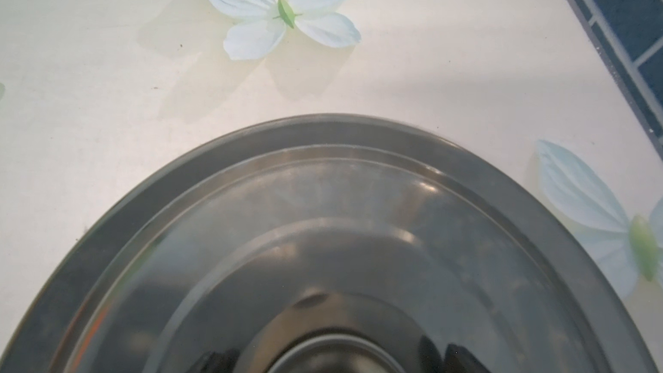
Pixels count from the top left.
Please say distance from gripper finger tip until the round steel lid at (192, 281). 6.2 cm
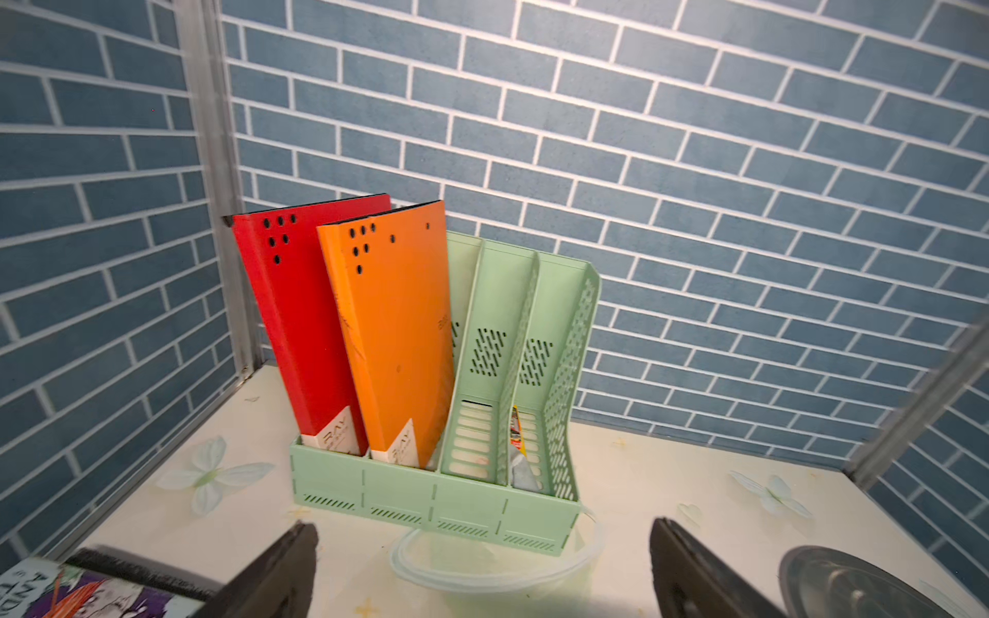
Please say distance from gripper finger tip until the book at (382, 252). 29.8 cm
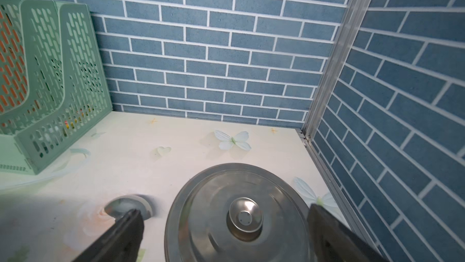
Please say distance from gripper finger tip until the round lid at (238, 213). 23.6 cm
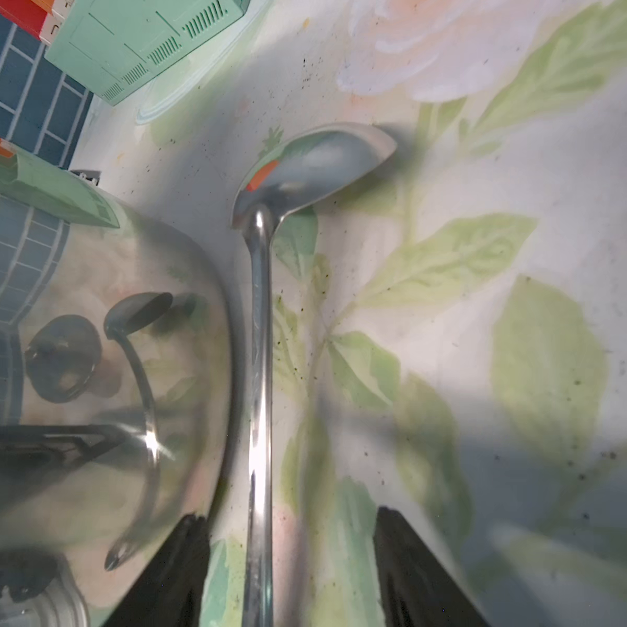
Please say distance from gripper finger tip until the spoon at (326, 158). 11.1 cm
